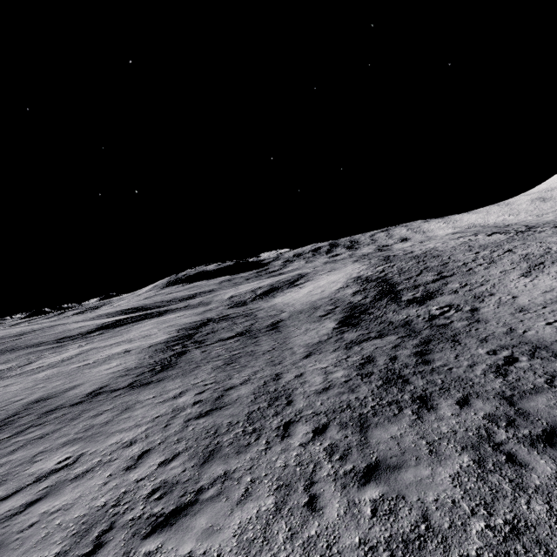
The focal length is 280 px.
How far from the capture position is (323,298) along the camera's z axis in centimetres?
2762

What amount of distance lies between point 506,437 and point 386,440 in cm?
256

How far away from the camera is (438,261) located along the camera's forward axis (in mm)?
32875

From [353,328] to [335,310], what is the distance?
5.29 m

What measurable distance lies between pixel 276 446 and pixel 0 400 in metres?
17.4

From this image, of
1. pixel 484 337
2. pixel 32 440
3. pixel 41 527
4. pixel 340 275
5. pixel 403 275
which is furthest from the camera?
pixel 340 275

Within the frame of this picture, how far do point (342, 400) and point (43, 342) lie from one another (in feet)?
132

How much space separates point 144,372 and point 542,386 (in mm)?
17061

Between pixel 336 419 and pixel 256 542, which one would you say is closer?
pixel 256 542

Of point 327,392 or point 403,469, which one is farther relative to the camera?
point 327,392

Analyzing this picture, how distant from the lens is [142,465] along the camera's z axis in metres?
7.38

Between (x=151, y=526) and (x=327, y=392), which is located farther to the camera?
(x=327, y=392)

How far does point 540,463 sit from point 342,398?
4814 millimetres

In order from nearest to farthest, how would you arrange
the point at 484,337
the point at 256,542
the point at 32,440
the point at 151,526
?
the point at 256,542 < the point at 151,526 < the point at 32,440 < the point at 484,337

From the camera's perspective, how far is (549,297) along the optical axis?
16.2 metres

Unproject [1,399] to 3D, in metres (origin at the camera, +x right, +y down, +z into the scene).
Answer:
(-15.50, 6.74, 15.57)

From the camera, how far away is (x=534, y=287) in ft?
60.2

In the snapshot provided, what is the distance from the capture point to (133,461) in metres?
7.60

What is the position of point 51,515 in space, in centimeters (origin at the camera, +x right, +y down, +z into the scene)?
(-503, 526, 618)

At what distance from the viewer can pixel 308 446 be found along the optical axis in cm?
698

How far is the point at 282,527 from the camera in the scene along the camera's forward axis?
4.92 meters

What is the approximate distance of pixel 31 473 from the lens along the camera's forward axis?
7.97 m

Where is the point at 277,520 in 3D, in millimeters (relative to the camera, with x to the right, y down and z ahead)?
(-24, 4414, 5090)
